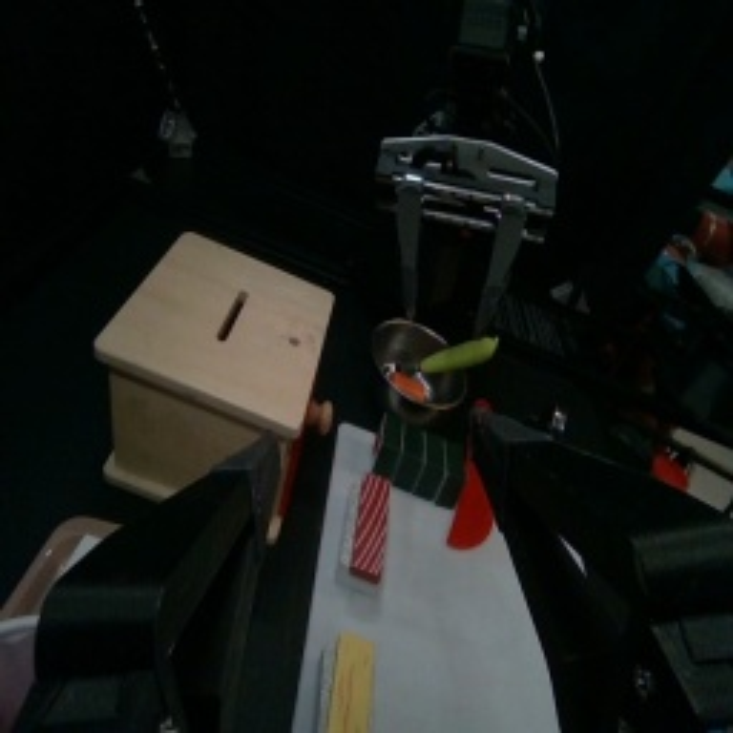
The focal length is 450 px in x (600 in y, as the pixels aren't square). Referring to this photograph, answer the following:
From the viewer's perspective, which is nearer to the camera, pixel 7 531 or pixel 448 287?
pixel 7 531

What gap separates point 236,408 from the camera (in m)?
0.325

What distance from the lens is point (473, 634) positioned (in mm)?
395

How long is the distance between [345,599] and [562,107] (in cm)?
69.8

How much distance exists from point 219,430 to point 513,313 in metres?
0.639

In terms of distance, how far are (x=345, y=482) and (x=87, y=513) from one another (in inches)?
8.87

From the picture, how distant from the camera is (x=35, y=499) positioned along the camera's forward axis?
0.352 m

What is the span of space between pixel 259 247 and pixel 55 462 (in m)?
0.401

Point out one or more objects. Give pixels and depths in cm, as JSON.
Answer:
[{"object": "slotted box", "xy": [213, 350], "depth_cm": 34.9}]

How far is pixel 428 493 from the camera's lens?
1.530ft

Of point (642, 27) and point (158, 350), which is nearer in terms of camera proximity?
point (158, 350)

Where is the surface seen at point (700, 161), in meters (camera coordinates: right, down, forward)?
(0.557, -0.262, 0.745)

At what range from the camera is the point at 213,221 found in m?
0.707

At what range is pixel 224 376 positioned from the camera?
0.337 m

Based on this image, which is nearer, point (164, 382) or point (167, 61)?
point (164, 382)

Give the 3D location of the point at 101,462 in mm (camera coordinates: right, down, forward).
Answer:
(-233, 61, 389)

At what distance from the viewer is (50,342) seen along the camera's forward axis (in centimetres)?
45.2

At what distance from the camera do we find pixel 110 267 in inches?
21.79
